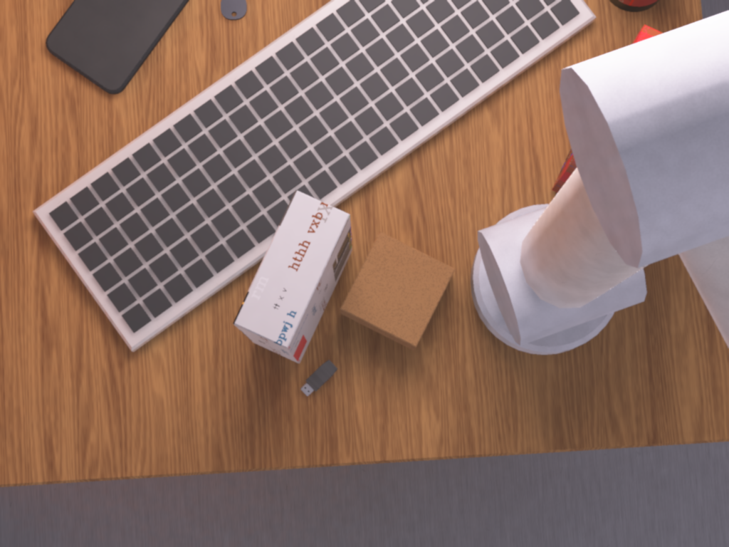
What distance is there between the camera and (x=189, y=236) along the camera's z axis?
1.119m

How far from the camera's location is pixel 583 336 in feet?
3.573

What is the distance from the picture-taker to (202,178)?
112.1cm

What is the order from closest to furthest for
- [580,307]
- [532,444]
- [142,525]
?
[580,307]
[532,444]
[142,525]

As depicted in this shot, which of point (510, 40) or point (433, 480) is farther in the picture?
point (433, 480)

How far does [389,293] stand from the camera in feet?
3.558

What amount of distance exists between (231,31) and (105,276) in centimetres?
21.3

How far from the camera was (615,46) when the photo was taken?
3.772 feet

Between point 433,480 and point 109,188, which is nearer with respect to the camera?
point 109,188

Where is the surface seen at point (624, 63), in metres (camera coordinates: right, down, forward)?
(0.098, -0.079, 0.562)

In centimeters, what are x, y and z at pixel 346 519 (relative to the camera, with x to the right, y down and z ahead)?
(-2.4, 33.0, 200.3)

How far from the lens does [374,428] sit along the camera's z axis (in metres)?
1.116

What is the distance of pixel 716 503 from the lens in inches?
78.94

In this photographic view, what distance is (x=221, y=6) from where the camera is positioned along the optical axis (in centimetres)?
115.0

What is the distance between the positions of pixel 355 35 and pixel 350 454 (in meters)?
0.316

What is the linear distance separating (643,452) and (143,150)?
43.09 inches

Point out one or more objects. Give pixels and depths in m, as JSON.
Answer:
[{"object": "keyboard", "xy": [285, 140], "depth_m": 1.124}, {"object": "box", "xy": [296, 277], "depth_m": 0.950}]

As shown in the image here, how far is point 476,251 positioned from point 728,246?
544 mm
